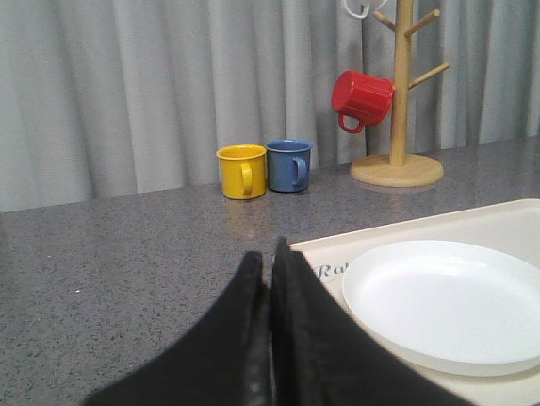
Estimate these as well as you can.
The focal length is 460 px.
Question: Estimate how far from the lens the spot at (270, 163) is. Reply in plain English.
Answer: The depth is 71.7 centimetres.

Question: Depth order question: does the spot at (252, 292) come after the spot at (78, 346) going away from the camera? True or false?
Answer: False.

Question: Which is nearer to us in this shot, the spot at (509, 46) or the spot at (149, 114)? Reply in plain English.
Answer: The spot at (149, 114) is the nearer one.

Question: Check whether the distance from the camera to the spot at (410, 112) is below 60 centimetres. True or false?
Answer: False.

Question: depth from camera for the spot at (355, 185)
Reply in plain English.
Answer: The depth is 73.8 centimetres.

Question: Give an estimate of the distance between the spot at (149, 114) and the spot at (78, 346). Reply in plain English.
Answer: ~41.4 centimetres

